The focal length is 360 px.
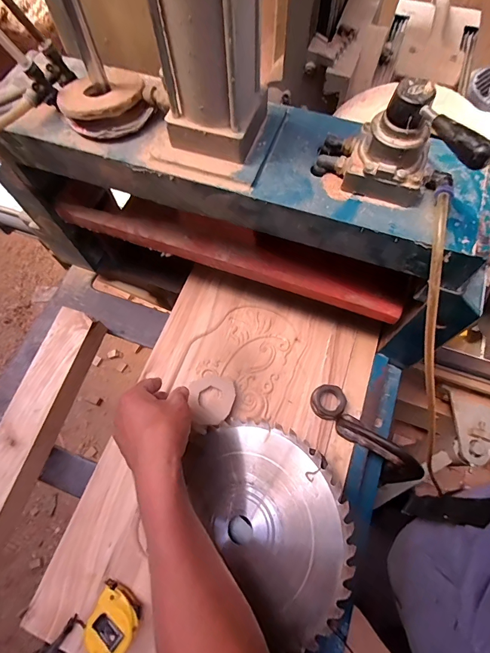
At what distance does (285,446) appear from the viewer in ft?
1.37

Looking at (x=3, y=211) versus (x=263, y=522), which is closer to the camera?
(x=263, y=522)

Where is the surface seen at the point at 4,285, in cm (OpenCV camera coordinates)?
(-109.9, -18.7, 162.5)

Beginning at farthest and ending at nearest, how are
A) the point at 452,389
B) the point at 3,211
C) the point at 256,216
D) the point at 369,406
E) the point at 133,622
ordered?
the point at 452,389 → the point at 3,211 → the point at 369,406 → the point at 133,622 → the point at 256,216

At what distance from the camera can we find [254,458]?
427 mm

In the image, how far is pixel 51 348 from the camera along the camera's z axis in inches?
21.26

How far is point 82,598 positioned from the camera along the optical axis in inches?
16.82

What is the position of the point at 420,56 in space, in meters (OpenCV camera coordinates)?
(0.238, -0.366, 0.482)

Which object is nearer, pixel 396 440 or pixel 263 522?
pixel 263 522

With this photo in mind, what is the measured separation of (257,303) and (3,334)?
143.0cm

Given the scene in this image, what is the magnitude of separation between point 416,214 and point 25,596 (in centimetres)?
158.6

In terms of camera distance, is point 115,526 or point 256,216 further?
point 115,526

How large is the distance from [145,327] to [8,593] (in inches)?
48.58

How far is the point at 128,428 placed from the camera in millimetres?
377

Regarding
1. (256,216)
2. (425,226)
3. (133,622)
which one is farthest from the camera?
(133,622)

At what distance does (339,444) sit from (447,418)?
18.27 inches

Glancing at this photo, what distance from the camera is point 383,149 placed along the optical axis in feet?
0.93

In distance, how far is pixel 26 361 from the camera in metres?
0.60

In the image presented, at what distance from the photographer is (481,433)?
2.287ft

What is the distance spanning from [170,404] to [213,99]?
0.971 ft

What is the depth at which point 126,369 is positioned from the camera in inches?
56.73

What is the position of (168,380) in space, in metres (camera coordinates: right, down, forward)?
(-0.112, 0.079, 0.518)

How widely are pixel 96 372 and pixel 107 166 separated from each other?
1.23 m
